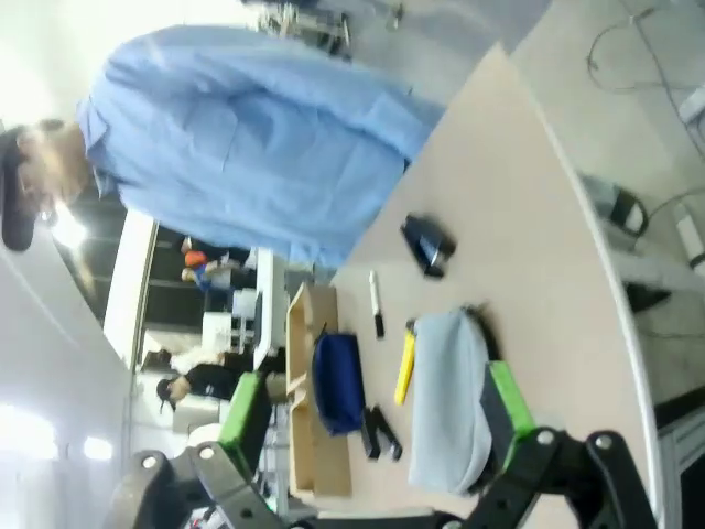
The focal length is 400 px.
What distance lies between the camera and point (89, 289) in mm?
4527

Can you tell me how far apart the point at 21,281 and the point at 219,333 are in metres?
2.297

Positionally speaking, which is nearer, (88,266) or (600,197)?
(600,197)

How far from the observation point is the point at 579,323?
1.055ft

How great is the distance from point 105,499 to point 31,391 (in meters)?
2.151

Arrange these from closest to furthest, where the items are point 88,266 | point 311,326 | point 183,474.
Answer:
1. point 183,474
2. point 311,326
3. point 88,266

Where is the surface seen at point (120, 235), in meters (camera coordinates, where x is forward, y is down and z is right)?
(4.903, -0.520, -3.265)

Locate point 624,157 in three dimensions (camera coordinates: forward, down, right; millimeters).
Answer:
(1043, -377, 889)

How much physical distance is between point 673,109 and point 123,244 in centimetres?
591.0

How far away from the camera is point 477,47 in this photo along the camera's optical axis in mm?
1729

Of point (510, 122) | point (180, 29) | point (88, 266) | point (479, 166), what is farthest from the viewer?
point (88, 266)

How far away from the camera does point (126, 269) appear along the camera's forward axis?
491.2cm

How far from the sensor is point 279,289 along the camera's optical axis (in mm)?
2318

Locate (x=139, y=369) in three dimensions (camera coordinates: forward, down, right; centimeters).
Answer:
(512.7, 143.4, -313.6)

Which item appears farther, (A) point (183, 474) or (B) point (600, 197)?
(B) point (600, 197)

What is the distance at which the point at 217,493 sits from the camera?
8.5 centimetres

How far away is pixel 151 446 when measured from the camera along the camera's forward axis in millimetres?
4894

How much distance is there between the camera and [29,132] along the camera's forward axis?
0.590 meters

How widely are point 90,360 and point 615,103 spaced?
4.951 m

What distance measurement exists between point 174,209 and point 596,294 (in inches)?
32.01

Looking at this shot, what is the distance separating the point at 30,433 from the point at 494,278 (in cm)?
339.4

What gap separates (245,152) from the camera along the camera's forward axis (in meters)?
0.700

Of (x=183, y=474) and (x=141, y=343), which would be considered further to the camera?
(x=141, y=343)
